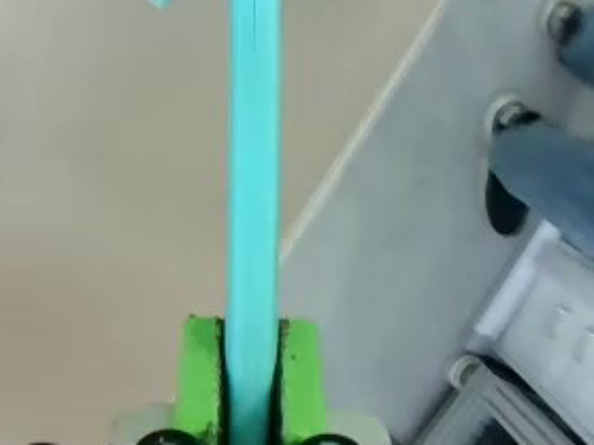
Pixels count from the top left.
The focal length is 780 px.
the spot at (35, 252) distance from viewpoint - 0.415 m
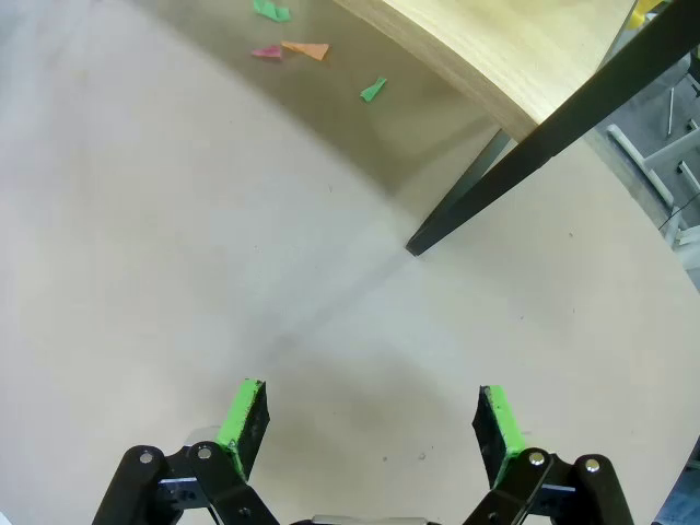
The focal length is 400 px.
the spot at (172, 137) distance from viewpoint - 0.266 m
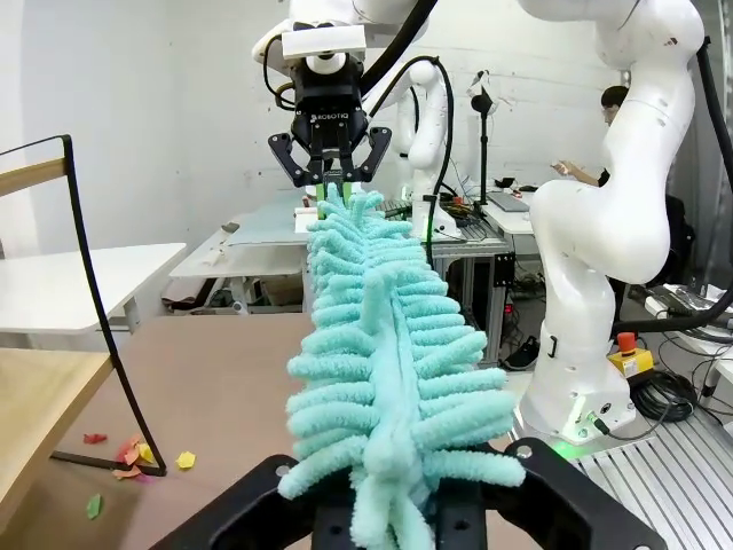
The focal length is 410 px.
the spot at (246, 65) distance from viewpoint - 2.697 m
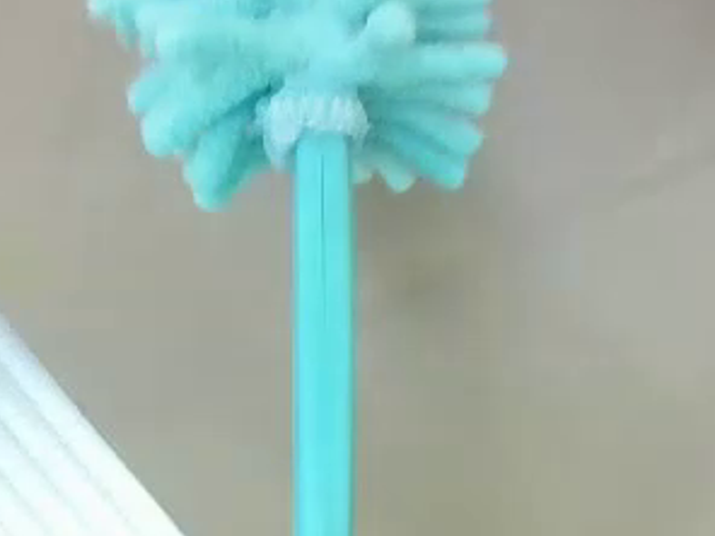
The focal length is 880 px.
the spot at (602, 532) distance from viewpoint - 0.440 m
